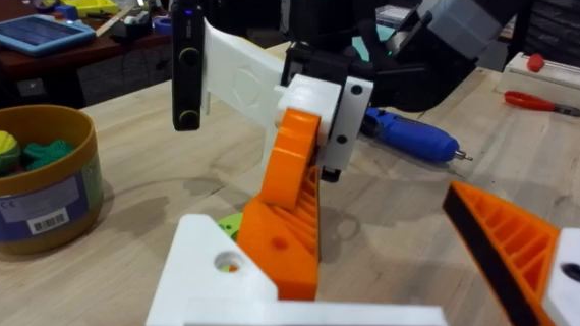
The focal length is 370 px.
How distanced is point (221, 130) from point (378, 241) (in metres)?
0.286

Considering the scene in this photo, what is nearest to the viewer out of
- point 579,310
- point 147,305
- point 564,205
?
point 579,310

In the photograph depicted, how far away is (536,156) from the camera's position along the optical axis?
1.797 ft

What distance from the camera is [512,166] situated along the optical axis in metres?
0.523

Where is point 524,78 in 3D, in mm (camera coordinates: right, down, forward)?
(424, -152, 694)

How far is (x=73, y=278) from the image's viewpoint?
324mm

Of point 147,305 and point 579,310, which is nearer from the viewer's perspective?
point 579,310

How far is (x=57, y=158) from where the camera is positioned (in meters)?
0.365

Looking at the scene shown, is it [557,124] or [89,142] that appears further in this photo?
[557,124]

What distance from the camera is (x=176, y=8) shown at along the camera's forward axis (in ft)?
0.864

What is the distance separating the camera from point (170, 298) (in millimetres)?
71

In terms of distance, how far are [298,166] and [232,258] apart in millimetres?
60

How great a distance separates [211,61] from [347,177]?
0.835 feet

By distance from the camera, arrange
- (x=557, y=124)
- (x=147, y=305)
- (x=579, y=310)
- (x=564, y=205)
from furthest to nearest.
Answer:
(x=557, y=124)
(x=564, y=205)
(x=147, y=305)
(x=579, y=310)

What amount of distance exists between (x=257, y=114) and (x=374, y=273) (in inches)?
7.63

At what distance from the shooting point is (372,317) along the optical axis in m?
0.069

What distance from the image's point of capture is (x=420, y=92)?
0.319 meters

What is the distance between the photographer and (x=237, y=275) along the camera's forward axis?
0.259 ft

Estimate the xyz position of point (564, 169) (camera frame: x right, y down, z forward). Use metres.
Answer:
(0.374, 0.009, 0.522)

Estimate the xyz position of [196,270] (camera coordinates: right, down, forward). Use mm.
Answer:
(-20, 23, 78)

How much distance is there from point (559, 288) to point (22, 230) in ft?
1.236

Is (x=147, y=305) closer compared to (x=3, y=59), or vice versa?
(x=147, y=305)

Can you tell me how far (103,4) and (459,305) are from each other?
1.264 metres
